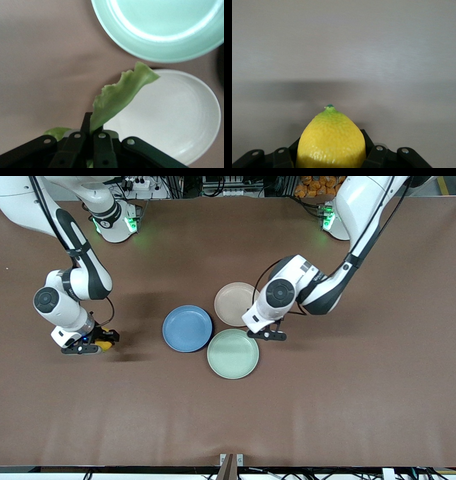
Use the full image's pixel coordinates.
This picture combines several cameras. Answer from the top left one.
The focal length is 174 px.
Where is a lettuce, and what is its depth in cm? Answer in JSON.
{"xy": [117, 95], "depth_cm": 13.3}
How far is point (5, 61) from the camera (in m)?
0.25
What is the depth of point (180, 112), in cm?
27.6
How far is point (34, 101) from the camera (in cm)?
27.4
